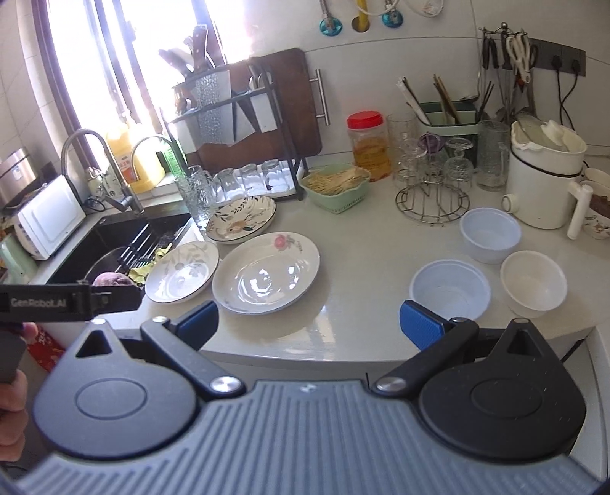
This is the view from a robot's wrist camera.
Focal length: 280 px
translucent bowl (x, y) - (450, 289)
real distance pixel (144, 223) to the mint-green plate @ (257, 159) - Not visible
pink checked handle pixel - Not in the image
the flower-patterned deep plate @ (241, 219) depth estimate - 68.9 centimeters
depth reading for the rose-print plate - 51.8 centimeters
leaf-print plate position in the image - (182, 271)
